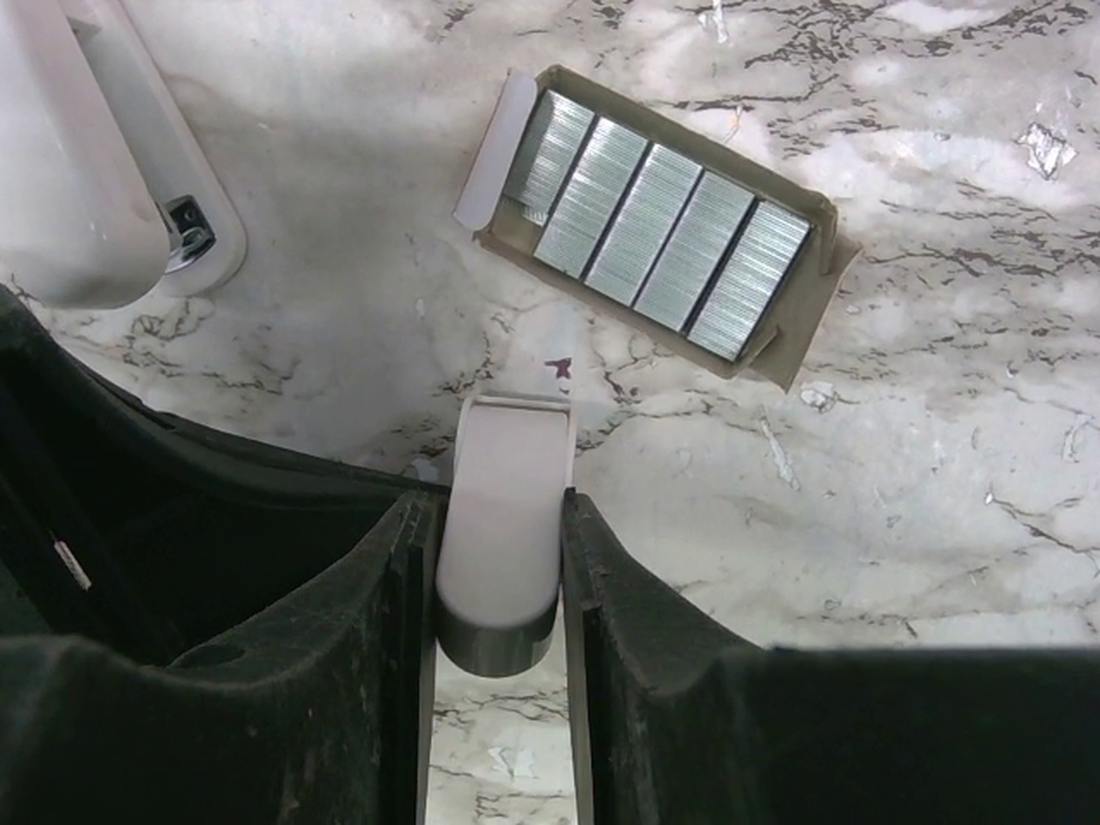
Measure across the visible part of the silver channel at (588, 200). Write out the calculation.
Physical size ≈ 3.4 cm
Edge pixels: (555, 267), (625, 127)
Size in pixels = sqrt((625 - 555)^2 + (267 - 127)^2) = 157 px
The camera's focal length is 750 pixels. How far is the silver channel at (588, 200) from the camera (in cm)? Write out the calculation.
Depth = focal length * physical size / size in pixels = 750 * 3.4 / 157 = 16.2 cm
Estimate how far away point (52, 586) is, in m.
0.099
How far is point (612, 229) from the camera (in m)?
0.170
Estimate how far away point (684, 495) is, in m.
0.191
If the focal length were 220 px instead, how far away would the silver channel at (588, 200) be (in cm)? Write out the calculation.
Depth = focal length * physical size / size in pixels = 220 * 3.4 / 157 = 4.8 cm
